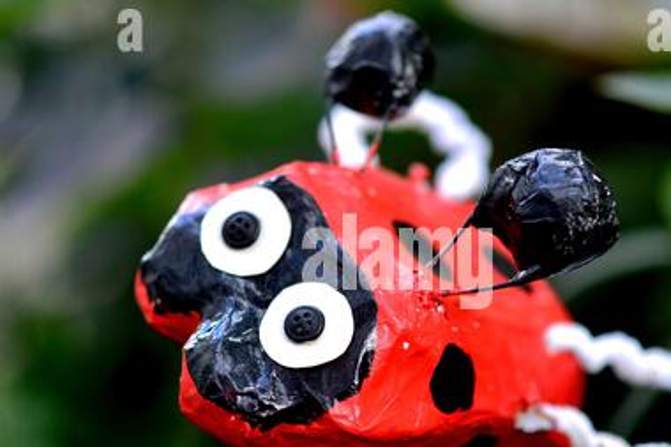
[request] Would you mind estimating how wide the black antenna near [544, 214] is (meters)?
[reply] 0.032 meters wide.
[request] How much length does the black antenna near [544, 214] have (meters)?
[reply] close to 0.051 meters
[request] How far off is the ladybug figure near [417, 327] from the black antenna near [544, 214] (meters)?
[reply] Around 0.046 meters.
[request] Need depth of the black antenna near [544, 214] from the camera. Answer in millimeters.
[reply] The depth is 450 millimeters.
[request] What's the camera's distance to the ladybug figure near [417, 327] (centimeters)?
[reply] The depth is 46.3 centimeters.
